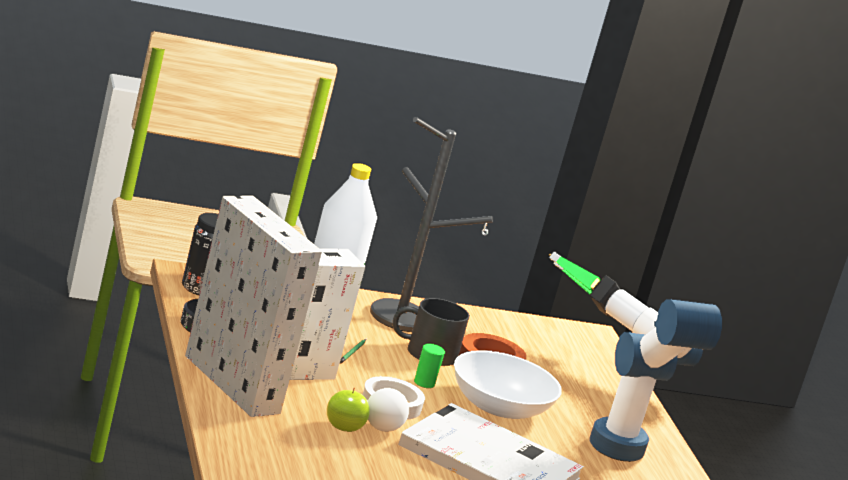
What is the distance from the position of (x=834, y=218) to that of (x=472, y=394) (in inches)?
96.47

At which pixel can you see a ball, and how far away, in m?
(387, 410), 3.272 m

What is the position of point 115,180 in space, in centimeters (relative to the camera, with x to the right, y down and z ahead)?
(-75.5, -14.6, 523.7)

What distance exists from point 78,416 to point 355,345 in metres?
1.402

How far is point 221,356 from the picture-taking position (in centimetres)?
329.7

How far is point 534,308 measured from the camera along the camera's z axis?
18.504ft

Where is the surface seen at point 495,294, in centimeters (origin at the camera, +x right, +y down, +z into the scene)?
(20.3, 15.5, 607.9)

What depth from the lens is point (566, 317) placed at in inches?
217.93

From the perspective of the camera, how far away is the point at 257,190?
636.1 centimetres

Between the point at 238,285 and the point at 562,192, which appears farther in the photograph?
the point at 562,192

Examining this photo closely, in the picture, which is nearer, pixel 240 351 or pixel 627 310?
pixel 240 351

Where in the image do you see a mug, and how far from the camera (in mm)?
(435, 327), 3564 mm

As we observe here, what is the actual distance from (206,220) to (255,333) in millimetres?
403

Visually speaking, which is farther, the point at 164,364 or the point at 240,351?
the point at 164,364

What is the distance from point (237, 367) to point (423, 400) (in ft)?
1.041

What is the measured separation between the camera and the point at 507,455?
329.3 centimetres

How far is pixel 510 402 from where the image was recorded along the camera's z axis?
3402 mm

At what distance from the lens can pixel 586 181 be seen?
5.413 m

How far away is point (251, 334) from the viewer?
3232 millimetres
